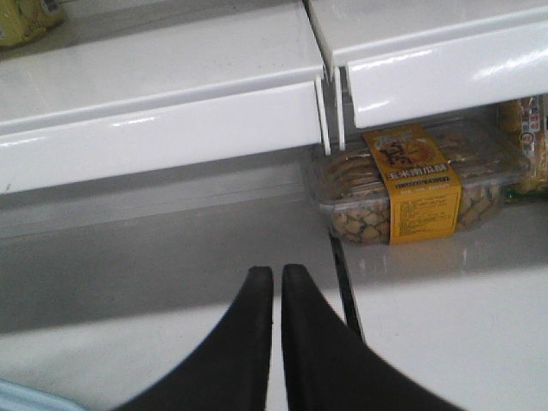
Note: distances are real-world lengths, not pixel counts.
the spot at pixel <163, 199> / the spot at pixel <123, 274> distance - 5.2 in
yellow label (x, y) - <413, 182>
